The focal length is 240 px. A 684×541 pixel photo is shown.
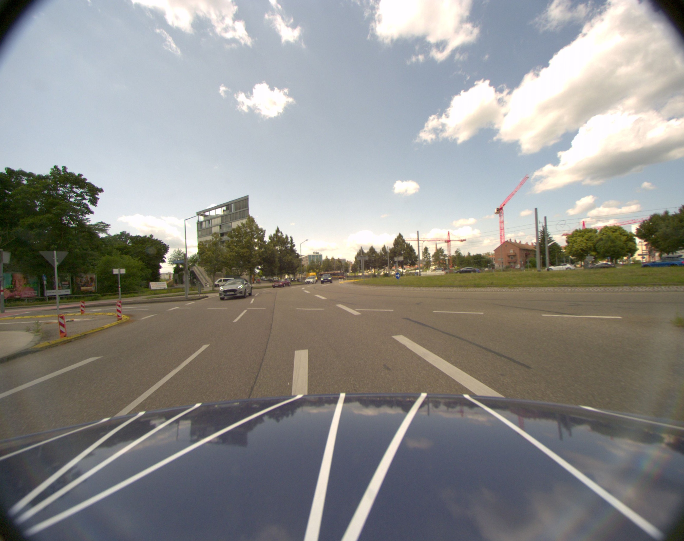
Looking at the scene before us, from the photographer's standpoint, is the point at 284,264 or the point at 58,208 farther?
the point at 284,264

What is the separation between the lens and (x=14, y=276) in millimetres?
24170

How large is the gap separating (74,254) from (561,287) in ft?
147

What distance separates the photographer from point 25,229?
24.7 metres

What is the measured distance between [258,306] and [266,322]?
5133mm

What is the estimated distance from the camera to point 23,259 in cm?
2600

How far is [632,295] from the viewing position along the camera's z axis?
9.71m

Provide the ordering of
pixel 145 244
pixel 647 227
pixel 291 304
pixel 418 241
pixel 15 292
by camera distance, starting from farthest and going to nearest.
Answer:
pixel 145 244 > pixel 647 227 > pixel 418 241 > pixel 15 292 > pixel 291 304

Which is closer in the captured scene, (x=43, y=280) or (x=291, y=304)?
(x=291, y=304)

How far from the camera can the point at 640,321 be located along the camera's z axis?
19.4 ft

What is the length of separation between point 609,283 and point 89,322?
25894mm

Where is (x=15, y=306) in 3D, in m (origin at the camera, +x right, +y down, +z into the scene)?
(-30.87, 3.13, 22.58)

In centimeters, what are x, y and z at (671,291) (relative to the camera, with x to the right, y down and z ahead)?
(1340, 75, 982)

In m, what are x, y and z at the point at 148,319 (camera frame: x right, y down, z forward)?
(-9.15, 2.16, 11.31)

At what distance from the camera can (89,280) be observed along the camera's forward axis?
3388 centimetres

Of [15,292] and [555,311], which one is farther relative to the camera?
[15,292]

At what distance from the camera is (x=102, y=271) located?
3714 cm

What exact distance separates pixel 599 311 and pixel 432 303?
5093 millimetres

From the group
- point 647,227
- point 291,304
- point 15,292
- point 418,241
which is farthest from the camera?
point 647,227

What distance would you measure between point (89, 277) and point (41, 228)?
35.6ft

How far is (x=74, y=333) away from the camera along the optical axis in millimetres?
8926

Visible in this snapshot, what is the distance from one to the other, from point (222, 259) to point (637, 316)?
3812 cm

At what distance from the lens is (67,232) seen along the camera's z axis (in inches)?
1116
